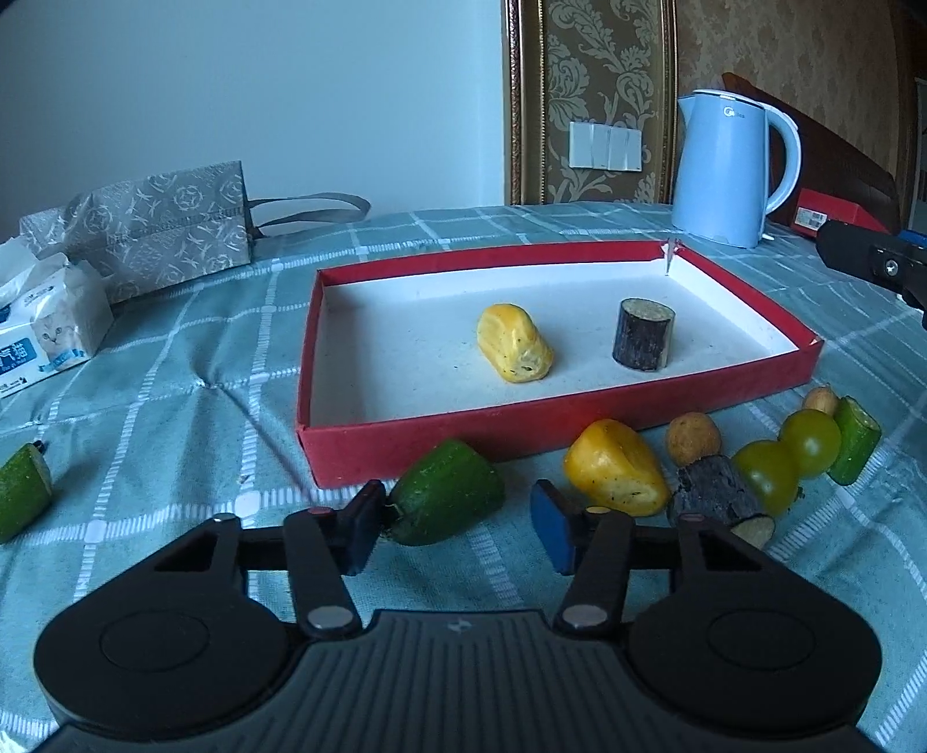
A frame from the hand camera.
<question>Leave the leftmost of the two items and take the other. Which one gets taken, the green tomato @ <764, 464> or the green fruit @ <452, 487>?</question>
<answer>The green tomato</answer>
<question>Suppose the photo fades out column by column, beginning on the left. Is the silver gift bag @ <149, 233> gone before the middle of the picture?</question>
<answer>Yes</answer>
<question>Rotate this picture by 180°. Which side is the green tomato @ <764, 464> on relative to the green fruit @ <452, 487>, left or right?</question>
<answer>Left</answer>
